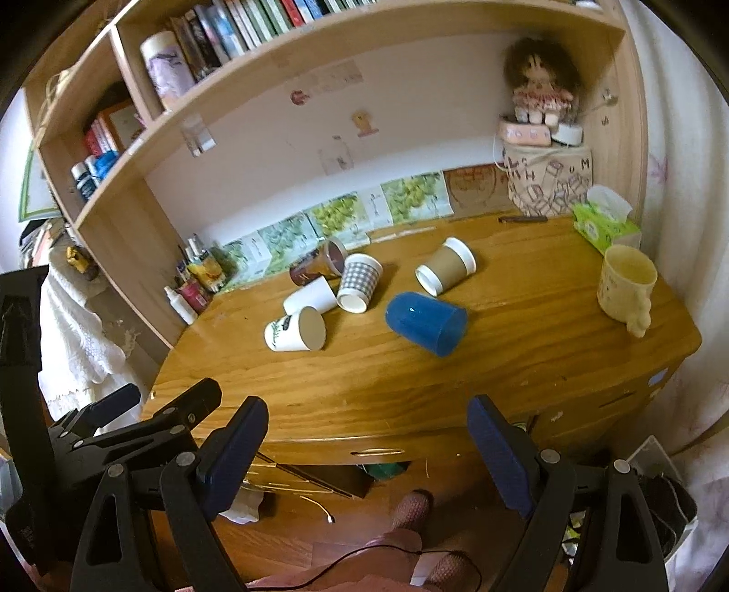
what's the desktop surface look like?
Brown wood with visible grain
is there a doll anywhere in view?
Yes, up on the right.
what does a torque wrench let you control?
How tightly a fastener is turned
How far apart, point to point, are pixel (x=308, y=558) and the brown paper cup at (x=447, y=267)? Reply in plain English.
The direct distance between pixel (x=308, y=558) and the brown paper cup at (x=447, y=267) works out to 111.7 cm.
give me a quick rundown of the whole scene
A wooden desk has several cups lying on their sides, with a yellow mug and a green tissue box over to the right. Shelves of books run above it and a doll sits on top of a stack at the back right. Black gripper parts show at the bottom and left, and someone's legs are visible below the desk.
